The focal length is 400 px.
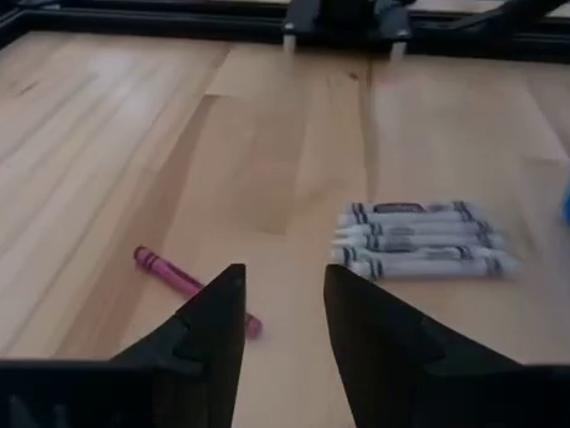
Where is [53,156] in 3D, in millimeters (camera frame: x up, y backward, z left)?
(42, -274, 168)

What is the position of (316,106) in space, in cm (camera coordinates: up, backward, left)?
(9.0, -33.4, -2.6)

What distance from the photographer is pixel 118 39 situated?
43.0 centimetres

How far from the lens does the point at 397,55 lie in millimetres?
396

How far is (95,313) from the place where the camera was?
0.612 feet

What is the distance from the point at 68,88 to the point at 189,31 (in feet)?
0.497

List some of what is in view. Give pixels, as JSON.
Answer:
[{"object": "magenta crayon", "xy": [195, 286]}]

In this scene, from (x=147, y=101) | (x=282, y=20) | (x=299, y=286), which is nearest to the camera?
(x=299, y=286)

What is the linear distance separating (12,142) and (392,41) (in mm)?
345

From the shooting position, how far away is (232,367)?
0.078 meters

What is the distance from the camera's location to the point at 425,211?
0.777 ft

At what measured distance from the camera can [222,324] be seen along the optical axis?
0.070m

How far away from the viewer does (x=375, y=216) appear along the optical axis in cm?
23.2

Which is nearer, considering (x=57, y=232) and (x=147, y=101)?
(x=57, y=232)

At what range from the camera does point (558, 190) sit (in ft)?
0.871

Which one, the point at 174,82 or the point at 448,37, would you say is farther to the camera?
the point at 448,37

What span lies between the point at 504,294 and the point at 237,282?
16.8 centimetres

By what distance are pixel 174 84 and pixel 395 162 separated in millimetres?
209
